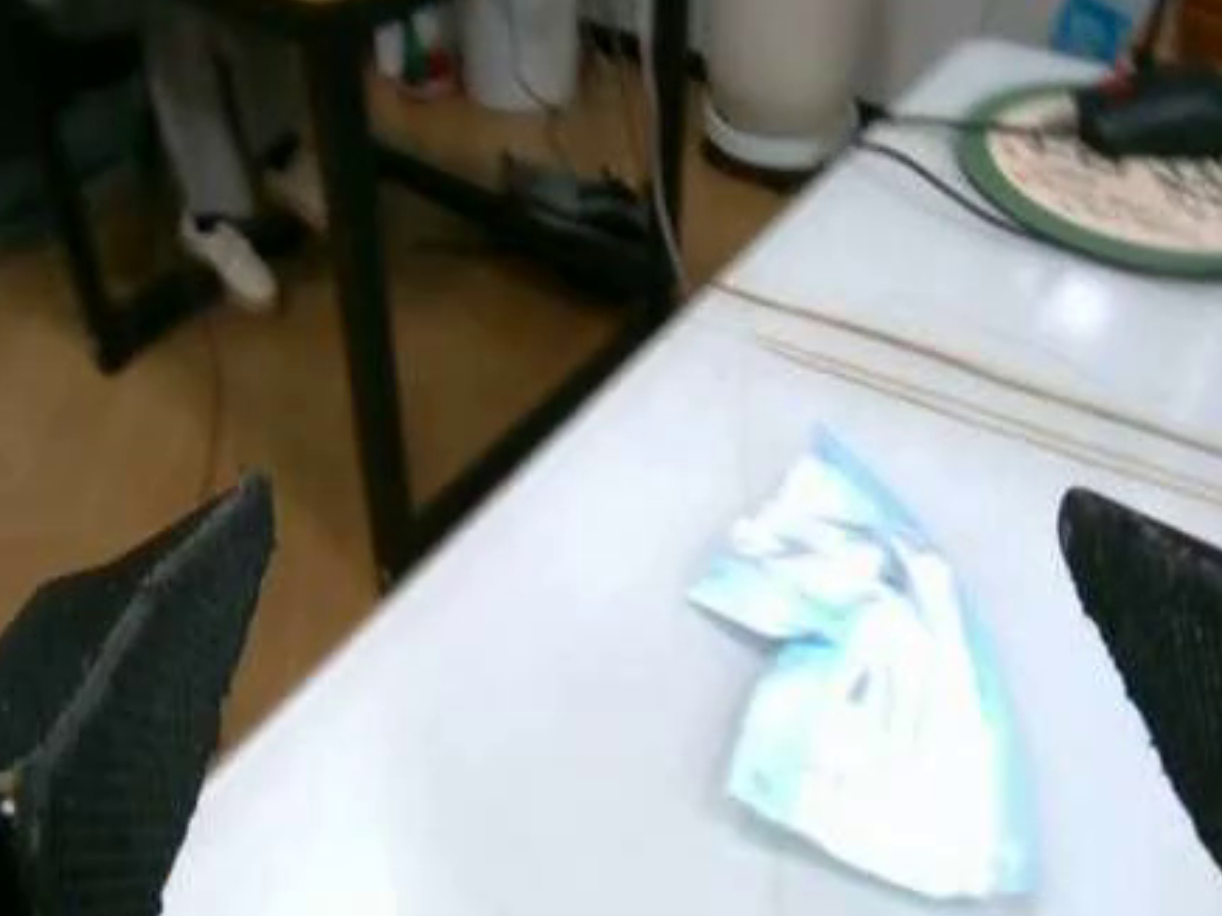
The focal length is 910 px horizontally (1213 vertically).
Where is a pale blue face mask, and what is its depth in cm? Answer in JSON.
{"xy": [877, 751], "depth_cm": 30.0}
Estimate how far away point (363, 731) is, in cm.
31.4
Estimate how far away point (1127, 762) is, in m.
0.298
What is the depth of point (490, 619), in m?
0.344
